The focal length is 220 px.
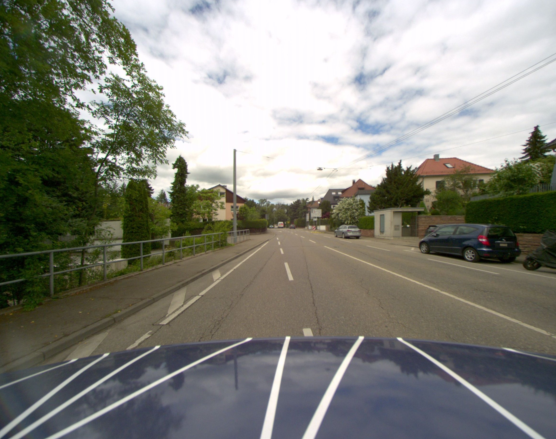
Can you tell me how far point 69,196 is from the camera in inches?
208

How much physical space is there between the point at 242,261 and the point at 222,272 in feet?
7.21

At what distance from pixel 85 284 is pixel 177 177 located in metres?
26.6

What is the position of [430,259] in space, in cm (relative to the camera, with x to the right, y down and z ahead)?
(736, 191, 1000)

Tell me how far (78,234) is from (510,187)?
58.8 feet

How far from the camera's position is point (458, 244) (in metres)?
8.99

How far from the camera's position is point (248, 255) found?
12.6m

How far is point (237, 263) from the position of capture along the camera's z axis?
393 inches

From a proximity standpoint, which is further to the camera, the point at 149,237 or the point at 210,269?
the point at 149,237

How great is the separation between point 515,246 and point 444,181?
21.7 metres

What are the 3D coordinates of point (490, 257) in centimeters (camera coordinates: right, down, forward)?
(810, 145, 781)

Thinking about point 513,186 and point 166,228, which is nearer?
point 513,186

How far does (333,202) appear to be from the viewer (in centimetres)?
6522

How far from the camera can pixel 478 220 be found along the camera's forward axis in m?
11.7

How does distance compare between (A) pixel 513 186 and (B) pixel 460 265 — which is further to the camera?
(A) pixel 513 186

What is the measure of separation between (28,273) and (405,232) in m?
26.2

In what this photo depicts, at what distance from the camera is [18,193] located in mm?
4418

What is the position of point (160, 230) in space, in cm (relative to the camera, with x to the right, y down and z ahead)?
(-1074, 108, 2070)

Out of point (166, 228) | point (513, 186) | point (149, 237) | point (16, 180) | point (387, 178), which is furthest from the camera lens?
point (387, 178)

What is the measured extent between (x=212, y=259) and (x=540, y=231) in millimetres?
14848

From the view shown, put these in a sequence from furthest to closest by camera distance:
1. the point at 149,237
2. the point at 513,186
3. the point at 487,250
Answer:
the point at 149,237
the point at 513,186
the point at 487,250

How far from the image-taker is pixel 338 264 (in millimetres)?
8772

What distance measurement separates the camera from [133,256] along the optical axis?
1499 centimetres
